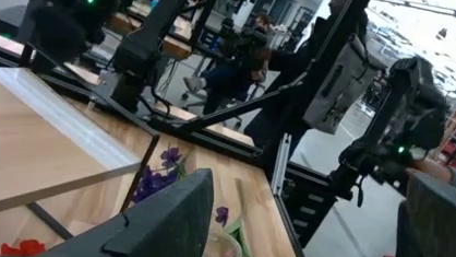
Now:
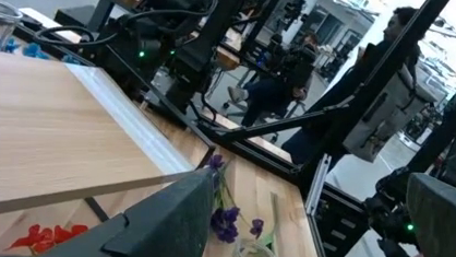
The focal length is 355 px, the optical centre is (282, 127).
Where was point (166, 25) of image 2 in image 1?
[99, 17]
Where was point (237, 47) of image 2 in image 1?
[187, 35]
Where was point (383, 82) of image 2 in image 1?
[334, 56]
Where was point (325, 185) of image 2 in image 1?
[289, 164]
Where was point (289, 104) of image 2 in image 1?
[249, 88]
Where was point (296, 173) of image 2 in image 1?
[258, 156]
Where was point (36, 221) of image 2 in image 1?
out of view
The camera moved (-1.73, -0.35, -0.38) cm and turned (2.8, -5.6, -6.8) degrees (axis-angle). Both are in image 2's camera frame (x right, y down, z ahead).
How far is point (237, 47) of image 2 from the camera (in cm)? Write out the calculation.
Match in image 1: (187, 35)
Lens distortion: small
Corrected for the turn = (187, 35) rotated by (-2.8, 5.6, 6.8) degrees = (234, 47)
Disparity in x = 234 − 237 = -3 px, too small to triangulate
Depth ≈ 204.1 cm
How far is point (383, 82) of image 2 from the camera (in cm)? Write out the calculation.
Match in image 1: (334, 56)
Lens distortion: small
Corrected for the turn = (334, 56) rotated by (-2.8, 5.6, 6.8) degrees = (377, 81)
Disparity in x = 377 − 383 = -6 px, too small to triangulate
Depth ≈ 78.7 cm
